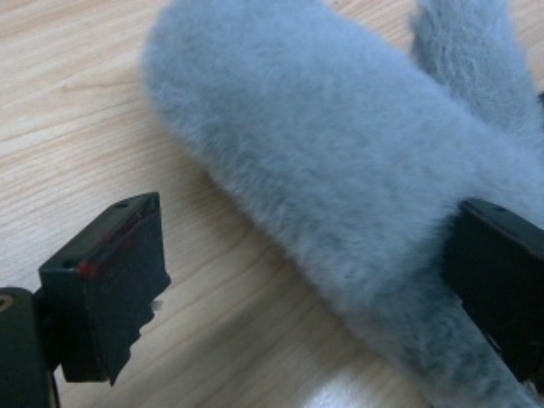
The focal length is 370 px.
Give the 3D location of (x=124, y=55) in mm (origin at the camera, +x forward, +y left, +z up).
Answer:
(172, 69, 70)

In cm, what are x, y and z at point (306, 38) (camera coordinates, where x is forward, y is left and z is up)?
(10.6, -1.0, 4.7)

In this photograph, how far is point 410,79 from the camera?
0.093 meters

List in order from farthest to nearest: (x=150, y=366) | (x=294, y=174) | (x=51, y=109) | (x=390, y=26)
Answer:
(x=390, y=26) → (x=51, y=109) → (x=150, y=366) → (x=294, y=174)

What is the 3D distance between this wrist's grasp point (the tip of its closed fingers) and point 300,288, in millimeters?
38

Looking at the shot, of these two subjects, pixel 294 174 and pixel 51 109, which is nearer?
pixel 294 174

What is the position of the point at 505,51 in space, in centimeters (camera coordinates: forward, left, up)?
(10.2, -6.5, 4.2)

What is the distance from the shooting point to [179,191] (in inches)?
5.89

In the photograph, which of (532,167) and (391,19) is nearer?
(532,167)

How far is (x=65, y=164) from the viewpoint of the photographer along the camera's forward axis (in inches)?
5.74

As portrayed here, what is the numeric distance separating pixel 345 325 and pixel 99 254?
0.331 ft

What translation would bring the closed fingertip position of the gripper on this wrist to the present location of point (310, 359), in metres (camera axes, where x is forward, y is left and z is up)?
(0.019, -0.005, -0.048)

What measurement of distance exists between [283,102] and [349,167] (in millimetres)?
26

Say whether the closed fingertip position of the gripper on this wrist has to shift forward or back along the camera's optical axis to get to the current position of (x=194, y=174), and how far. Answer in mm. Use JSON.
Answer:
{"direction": "forward", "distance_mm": 40}

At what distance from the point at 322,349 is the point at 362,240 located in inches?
2.16

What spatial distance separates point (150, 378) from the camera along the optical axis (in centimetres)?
12.1

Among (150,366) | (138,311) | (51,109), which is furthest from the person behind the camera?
(51,109)

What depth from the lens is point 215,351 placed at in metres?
0.128

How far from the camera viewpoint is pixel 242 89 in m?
0.104

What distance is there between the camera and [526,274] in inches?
2.65

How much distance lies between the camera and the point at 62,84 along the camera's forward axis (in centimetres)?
16.0

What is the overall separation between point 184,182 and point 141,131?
0.030m

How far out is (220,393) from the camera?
0.404 feet

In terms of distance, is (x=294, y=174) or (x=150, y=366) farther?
(x=150, y=366)

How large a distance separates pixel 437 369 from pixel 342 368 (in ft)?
0.124

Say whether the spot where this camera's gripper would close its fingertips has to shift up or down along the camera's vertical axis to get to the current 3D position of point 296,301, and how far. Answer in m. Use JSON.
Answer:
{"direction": "down", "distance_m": 0.029}
